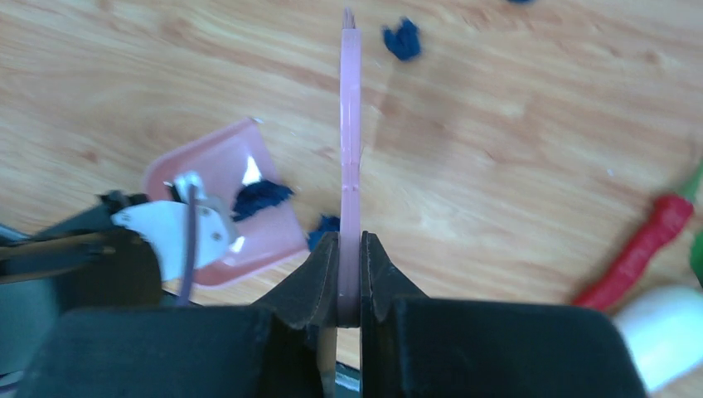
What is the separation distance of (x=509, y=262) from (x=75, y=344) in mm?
355

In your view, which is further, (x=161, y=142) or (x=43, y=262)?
(x=161, y=142)

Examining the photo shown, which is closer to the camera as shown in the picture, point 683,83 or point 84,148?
point 683,83

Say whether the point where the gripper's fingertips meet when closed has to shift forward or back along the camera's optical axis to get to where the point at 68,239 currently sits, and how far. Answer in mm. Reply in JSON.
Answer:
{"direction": "forward", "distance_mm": 25}

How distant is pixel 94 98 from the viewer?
1.249 ft

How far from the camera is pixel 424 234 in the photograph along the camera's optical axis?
345 mm

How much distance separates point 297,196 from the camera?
0.360 meters

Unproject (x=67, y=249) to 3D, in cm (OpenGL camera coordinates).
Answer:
(-13.1, -2.4, -16.4)

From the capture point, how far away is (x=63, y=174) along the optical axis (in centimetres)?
39.7

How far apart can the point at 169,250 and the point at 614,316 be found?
0.381 meters

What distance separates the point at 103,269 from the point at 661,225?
1.298 feet

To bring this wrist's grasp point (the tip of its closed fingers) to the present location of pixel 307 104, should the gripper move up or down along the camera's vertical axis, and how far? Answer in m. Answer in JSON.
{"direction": "up", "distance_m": 0.109}

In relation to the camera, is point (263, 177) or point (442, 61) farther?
point (263, 177)

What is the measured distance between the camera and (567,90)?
312mm

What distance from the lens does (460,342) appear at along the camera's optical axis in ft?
0.103

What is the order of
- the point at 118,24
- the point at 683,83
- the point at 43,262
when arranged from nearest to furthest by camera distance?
1. the point at 43,262
2. the point at 683,83
3. the point at 118,24

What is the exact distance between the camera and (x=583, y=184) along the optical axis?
0.318 m

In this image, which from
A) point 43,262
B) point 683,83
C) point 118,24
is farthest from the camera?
point 118,24

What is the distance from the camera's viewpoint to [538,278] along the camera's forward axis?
1.093ft

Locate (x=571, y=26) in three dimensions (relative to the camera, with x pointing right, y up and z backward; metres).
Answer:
(0.194, 0.148, -0.305)

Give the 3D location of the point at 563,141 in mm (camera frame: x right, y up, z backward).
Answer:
(193, 50, -317)

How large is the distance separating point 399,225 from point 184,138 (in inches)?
9.41

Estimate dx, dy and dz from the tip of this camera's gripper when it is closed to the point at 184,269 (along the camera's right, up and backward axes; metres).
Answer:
(-0.105, -0.032, -0.092)

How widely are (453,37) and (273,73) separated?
0.172 m

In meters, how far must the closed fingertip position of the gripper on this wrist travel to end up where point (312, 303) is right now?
0.073

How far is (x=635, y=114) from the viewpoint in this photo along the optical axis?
12.03 inches

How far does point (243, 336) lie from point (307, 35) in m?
0.351
